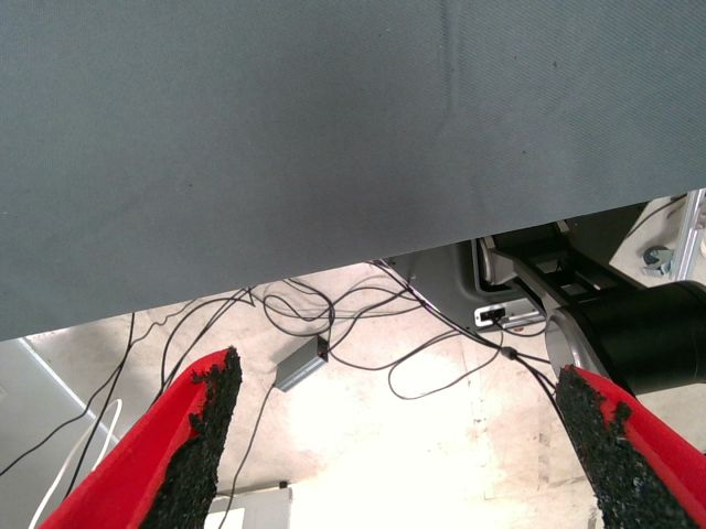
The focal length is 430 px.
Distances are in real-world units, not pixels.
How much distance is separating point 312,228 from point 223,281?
5.9 centimetres

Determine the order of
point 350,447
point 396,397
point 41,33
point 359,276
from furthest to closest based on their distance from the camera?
point 350,447 > point 396,397 > point 359,276 > point 41,33

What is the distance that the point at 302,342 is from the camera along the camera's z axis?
4.845 feet

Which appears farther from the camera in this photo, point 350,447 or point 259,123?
point 350,447

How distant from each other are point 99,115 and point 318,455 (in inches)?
74.82

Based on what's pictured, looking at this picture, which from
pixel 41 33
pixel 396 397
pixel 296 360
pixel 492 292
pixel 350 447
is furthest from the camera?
pixel 350 447

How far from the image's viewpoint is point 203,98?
179mm

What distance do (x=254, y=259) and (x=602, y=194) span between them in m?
0.18

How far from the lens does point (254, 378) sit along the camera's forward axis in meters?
1.56

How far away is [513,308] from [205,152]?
0.93m

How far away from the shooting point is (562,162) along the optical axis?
20.8 centimetres

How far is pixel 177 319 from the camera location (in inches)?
52.69

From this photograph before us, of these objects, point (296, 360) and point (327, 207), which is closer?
point (327, 207)

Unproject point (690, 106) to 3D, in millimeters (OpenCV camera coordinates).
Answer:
(153, -76, 197)

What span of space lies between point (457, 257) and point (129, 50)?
0.81 m

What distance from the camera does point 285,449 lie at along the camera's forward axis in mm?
1821

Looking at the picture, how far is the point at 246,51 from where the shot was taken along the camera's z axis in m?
0.17

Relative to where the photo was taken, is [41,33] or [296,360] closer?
[41,33]

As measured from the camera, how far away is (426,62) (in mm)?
178

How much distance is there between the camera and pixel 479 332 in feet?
3.40

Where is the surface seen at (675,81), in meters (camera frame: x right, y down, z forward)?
(0.141, -0.084, 0.190)

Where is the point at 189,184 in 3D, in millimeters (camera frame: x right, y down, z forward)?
(-80, -39, 199)

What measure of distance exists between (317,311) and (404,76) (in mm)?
1255
